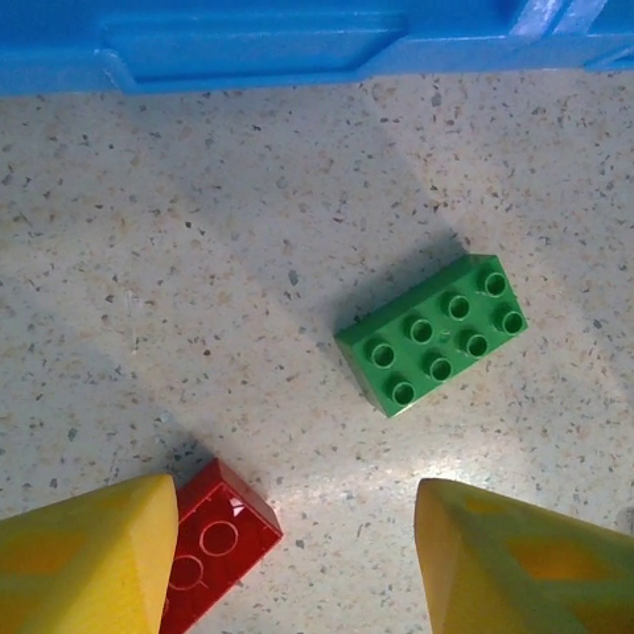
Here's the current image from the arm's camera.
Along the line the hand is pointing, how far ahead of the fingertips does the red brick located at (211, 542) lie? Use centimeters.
5.1 centimeters
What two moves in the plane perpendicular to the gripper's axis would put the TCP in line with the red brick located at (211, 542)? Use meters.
left: 0.028 meters, down: 0.073 meters
